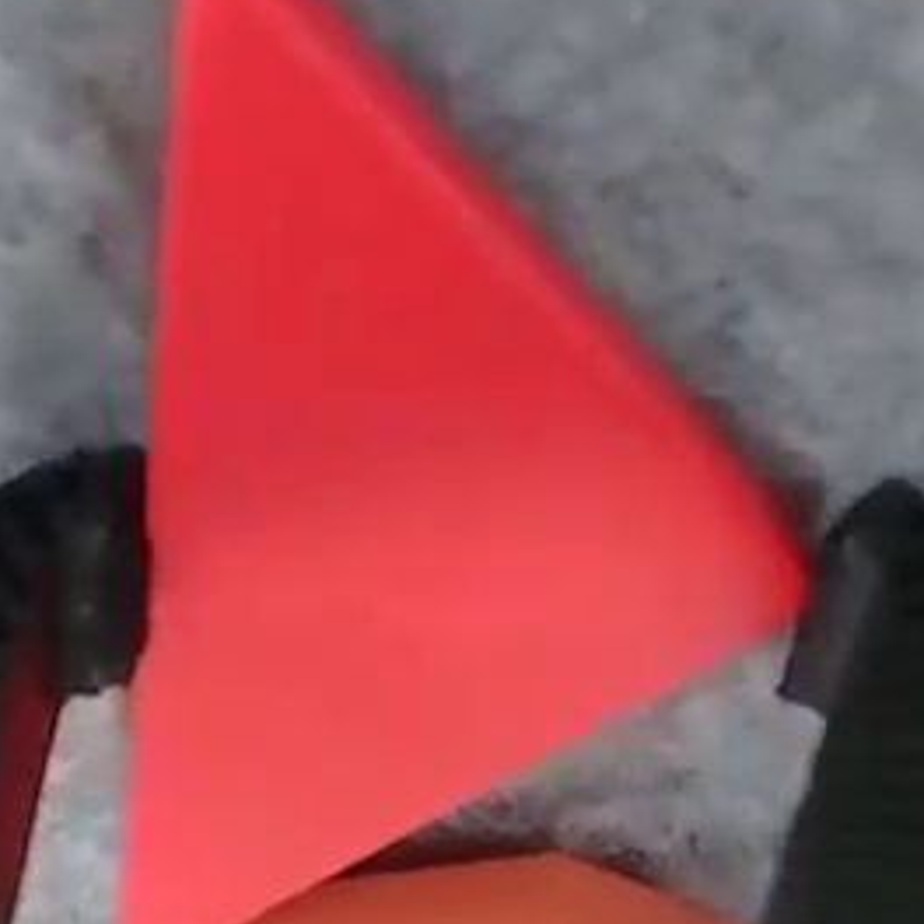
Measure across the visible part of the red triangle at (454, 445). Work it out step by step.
True size ≈ 4.4 cm
Edges: (152, 429), (746, 462)
Size in the image = √((746 − 152)² + (462 − 429)²) = 595 px
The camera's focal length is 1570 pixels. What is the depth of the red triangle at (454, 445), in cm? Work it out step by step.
Distance = focal length × true size ÷ size in the image = 1570 × 4.4 ÷ 595 = 11.6 cm
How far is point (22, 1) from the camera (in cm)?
9.9
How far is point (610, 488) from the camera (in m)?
0.112
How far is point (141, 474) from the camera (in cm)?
11.6
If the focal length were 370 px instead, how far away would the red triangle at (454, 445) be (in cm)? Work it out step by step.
Distance = focal length × true size ÷ size in the image = 370 × 4.4 ÷ 595 = 2.7 cm
